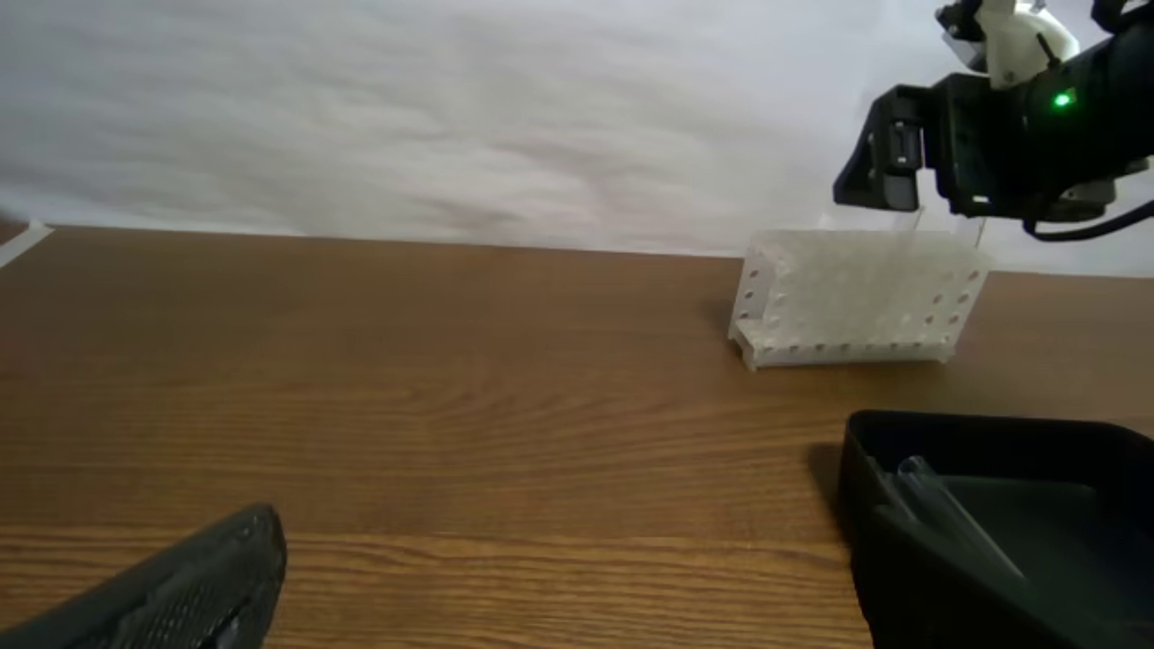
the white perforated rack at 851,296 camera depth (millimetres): 440
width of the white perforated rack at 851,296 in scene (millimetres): 104
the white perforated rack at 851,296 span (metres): 0.182
